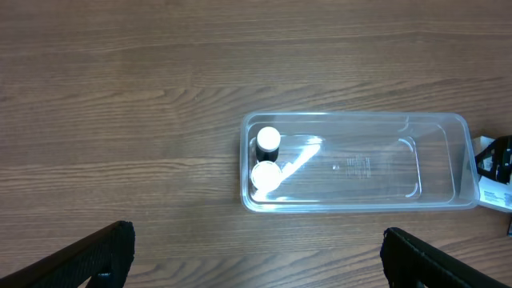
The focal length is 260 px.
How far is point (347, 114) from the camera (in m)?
0.358
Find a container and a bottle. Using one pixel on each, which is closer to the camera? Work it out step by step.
Container: at (365, 161), depth ≈ 44.5 cm
Bottle: at (269, 136), depth ≈ 32.4 cm
Depths: 32.4 < 44.5
Answer: bottle
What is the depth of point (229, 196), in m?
0.421
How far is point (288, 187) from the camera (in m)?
0.428
